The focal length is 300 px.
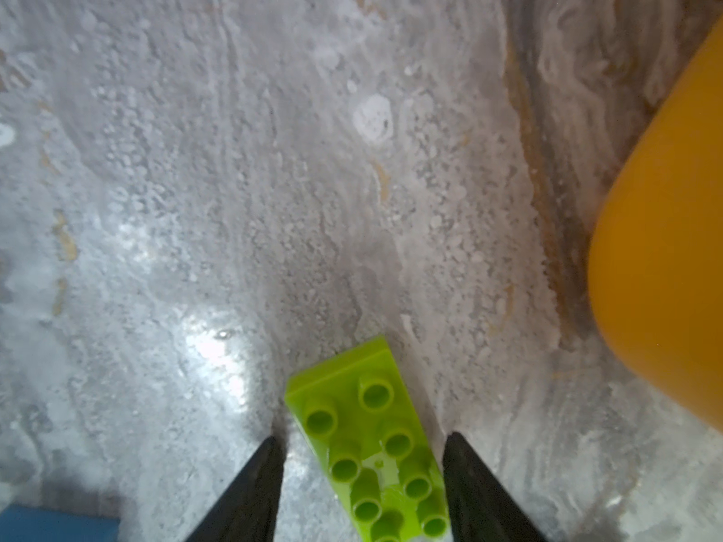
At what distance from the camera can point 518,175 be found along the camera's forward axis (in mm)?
84

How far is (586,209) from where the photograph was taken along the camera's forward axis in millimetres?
88

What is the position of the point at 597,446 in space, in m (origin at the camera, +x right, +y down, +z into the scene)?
(0.086, 0.060, 0.109)

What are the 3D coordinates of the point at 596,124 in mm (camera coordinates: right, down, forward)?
(63, -37, 82)

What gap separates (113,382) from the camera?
0.085 metres

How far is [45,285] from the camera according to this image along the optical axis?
0.078 meters

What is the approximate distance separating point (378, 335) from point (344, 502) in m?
0.048

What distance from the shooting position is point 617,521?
0.120 m

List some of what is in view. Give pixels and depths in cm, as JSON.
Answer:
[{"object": "lime green brick", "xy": [359, 412], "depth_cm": 8.3}]

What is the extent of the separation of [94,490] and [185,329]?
0.060 meters

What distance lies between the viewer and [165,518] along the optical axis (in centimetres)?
9.7

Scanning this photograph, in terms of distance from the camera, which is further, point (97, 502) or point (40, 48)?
point (97, 502)

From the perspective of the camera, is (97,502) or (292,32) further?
(97,502)

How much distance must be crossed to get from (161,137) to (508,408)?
12.5 centimetres

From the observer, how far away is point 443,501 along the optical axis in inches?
3.63

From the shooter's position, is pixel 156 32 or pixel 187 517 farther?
pixel 187 517

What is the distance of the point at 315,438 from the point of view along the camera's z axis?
8.1 cm

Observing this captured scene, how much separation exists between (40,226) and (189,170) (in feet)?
0.127
